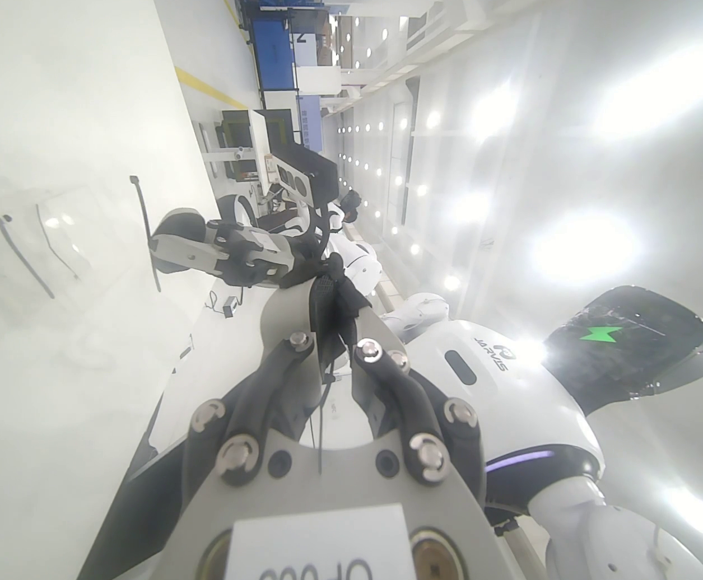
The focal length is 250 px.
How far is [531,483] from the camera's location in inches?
14.14

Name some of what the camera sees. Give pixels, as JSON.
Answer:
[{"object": "thin black strand", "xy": [320, 435]}]

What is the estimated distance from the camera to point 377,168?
21.582ft

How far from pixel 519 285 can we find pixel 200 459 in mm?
4539

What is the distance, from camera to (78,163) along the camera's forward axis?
10.72 inches

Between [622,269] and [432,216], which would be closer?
[622,269]

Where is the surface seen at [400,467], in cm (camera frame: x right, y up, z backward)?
(1.2, -4.3, -6.3)

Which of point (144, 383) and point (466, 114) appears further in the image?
point (466, 114)

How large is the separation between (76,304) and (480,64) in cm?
529.4

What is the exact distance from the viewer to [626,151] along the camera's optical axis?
2.515 meters

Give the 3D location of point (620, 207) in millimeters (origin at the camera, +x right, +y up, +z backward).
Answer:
(2701, 832, -2639)

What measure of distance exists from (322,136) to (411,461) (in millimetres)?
7197

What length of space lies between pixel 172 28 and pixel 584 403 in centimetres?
360.1

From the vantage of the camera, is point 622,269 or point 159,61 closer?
point 159,61

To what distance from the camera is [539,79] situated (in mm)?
3060

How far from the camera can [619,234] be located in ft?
8.821

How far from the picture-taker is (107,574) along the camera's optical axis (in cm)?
42.7

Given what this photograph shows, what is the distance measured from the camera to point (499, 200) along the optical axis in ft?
12.673
